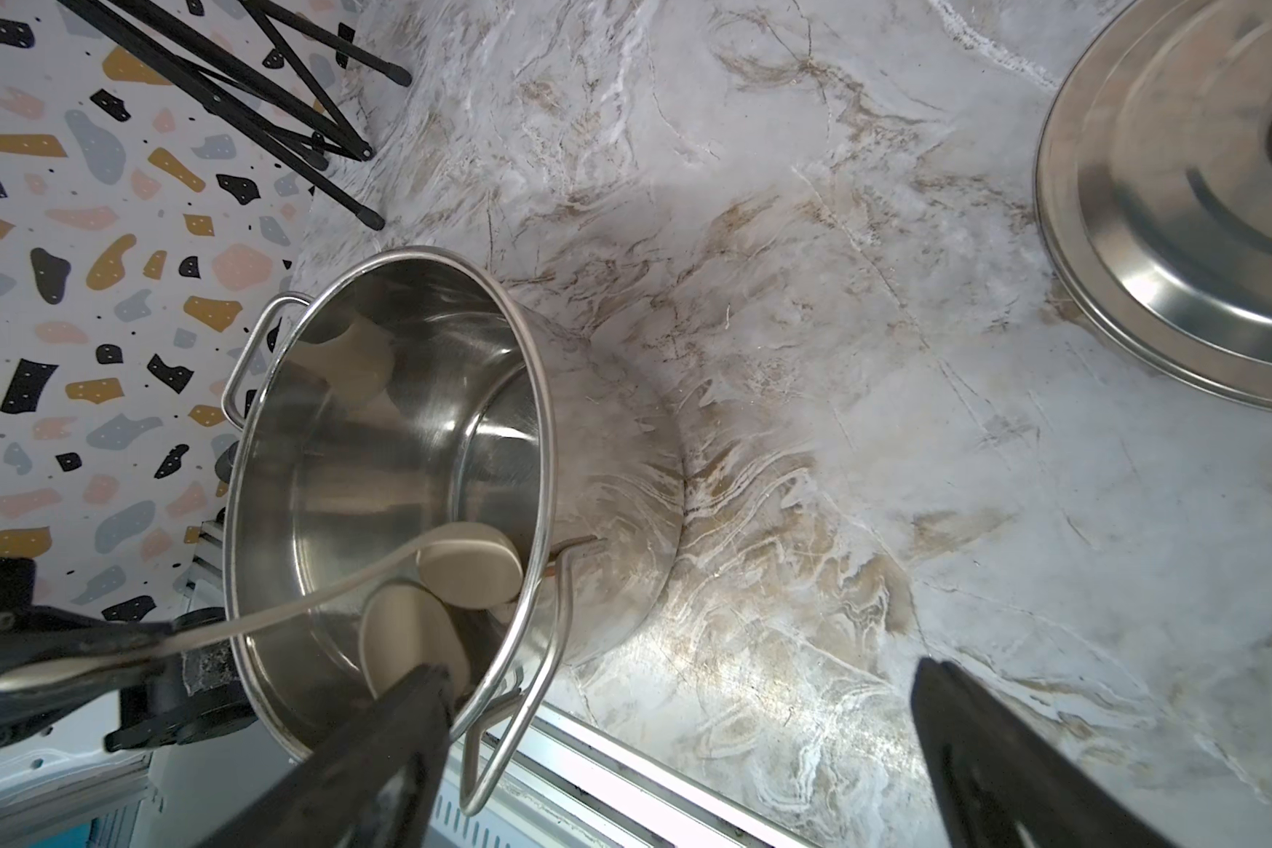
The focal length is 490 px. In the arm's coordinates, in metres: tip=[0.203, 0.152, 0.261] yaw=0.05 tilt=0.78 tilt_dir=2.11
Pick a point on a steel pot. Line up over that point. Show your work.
Steel pot: pixel (340, 465)
Where the gripper would land: (854, 573)
Gap right in the image ≈ -0.366 m
Gap up in the image ≈ 0.066 m
Image right, in the arm's axes = (cos(yaw), sin(yaw)) = (cos(0.05), sin(0.05)) = (0.999, 0.050)
Image up, in the arm's axes = (-sin(yaw), cos(yaw)) = (-0.050, 0.999)
Move = gap right * image right + gap up * image up = -0.366 * (0.999, 0.050) + 0.066 * (-0.050, 0.999) = (-0.369, 0.048) m
Goal = tip + move = (0.203, 0.152) + (-0.369, 0.048) = (-0.166, 0.200) m
Length of the move = sqrt((-0.369)^2 + 0.048^2) = 0.372 m
Lined up to begin with (within 0.02 m)? 0.372 >= 0.02, so no
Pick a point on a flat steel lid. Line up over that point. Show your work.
Flat steel lid: pixel (1208, 238)
Where the gripper would land: (854, 573)
Gap right in the image ≈ 0.191 m
Gap up in the image ≈ 0.169 m
Image right, in the arm's axes = (cos(yaw), sin(yaw)) = (cos(0.05), sin(0.05)) = (0.999, 0.050)
Image up, in the arm's axes = (-sin(yaw), cos(yaw)) = (-0.050, 0.999)
Move = gap right * image right + gap up * image up = 0.191 * (0.999, 0.050) + 0.169 * (-0.050, 0.999) = (0.182, 0.178) m
Goal = tip + move = (0.203, 0.152) + (0.182, 0.178) = (0.385, 0.330) m
Length of the move = sqrt(0.182^2 + 0.178^2) = 0.255 m
Lined up to begin with (within 0.02 m)? 0.255 >= 0.02, so no
